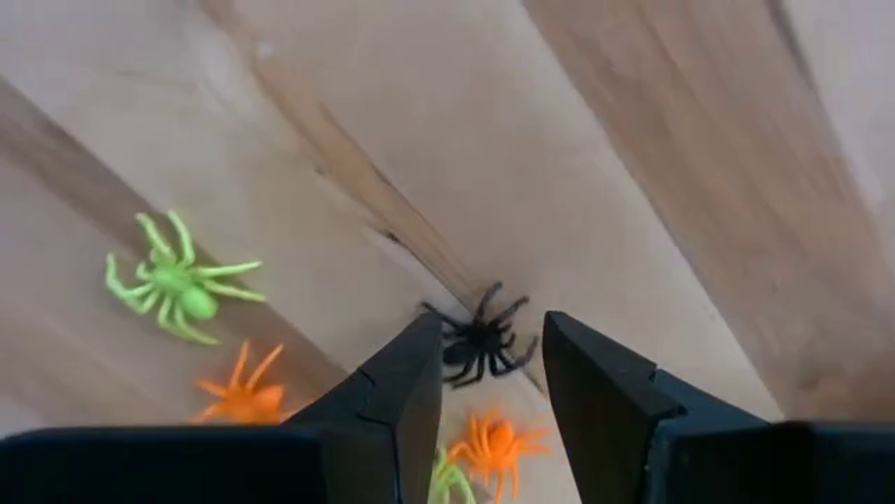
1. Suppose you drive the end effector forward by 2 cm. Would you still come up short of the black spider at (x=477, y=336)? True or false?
False
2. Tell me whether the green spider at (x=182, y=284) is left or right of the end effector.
Left
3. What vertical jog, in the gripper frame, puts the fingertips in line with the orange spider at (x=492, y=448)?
4.6 cm down
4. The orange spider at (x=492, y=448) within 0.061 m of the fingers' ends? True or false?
True
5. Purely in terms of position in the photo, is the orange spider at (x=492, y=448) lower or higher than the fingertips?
Lower
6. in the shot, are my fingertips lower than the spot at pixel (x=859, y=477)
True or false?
False
